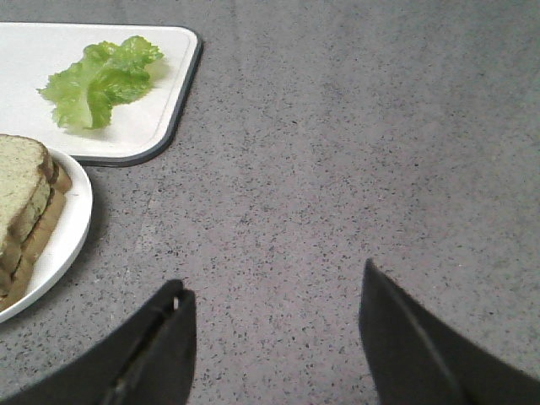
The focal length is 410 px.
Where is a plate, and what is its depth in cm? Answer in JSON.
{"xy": [68, 236], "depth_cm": 32.9}
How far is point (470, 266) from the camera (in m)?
0.32
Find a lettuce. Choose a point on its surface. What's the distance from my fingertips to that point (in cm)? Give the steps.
Where the fingertips would meet: at (277, 306), depth ~ 11.7 cm
Lettuce: at (110, 78), depth ~ 43.8 cm
Forward = object depth - fingertip depth = 43.8 - 11.7 = 32.1 cm
Right of the fingertips ~ -16.7 cm
Down from the fingertips ~ -15.2 cm
Distance = sqrt(forward**2 + right**2 + down**2) = sqrt(32.1**2 + (-16.7)**2 + (-15.2)**2) = 39.2 cm
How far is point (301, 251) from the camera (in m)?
0.33
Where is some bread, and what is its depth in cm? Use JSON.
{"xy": [35, 183], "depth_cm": 32.0}
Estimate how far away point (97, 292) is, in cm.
30.5
